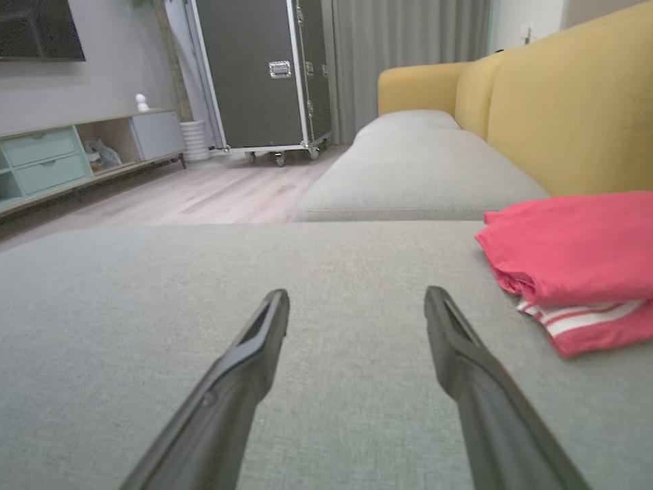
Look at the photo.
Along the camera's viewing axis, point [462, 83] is 2.22 m out.
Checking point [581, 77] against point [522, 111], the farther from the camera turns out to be point [522, 111].
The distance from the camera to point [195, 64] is 3.72 m.
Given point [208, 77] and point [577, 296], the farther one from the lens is point [208, 77].
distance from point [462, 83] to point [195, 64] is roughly 2.82 m
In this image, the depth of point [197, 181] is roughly 2.61 m.
